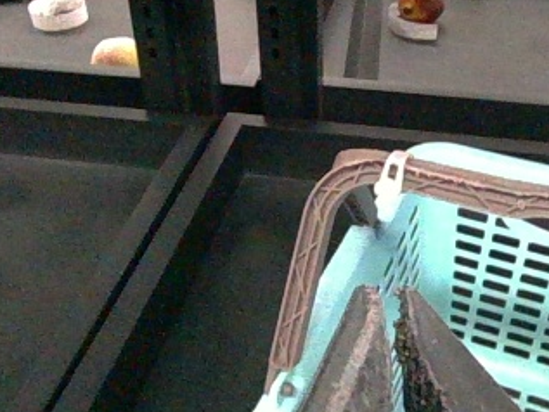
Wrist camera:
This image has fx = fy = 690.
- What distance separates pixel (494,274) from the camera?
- 54.2cm.
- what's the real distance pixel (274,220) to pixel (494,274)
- 29.2cm.
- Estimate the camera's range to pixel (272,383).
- 34.7cm.
